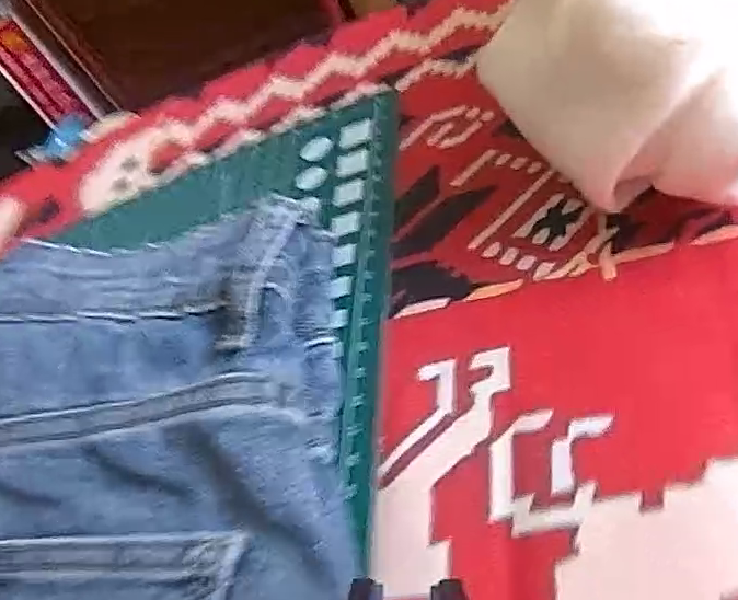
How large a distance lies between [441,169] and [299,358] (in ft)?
0.33

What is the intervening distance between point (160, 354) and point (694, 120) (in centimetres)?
17.5

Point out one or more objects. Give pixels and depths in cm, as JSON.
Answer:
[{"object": "cream garment", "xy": [669, 11], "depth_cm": 18.8}]

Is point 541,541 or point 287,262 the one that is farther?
point 287,262

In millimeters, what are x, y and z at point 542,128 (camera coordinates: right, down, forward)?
(52, -53, 241)

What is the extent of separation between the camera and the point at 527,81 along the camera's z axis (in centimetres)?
24.2

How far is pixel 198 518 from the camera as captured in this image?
0.21 m

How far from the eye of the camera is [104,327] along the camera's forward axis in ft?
0.90

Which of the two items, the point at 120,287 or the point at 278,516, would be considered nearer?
the point at 278,516

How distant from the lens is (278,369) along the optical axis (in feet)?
0.75

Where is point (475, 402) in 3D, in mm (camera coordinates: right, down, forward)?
(30, 28, 224)

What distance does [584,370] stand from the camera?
0.21 meters

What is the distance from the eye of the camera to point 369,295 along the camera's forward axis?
26.9cm

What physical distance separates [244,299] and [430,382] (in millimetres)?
60

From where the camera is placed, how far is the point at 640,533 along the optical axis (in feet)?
0.58

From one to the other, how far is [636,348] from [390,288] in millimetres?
89

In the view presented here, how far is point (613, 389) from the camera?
20.5cm

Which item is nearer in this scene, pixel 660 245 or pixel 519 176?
pixel 660 245
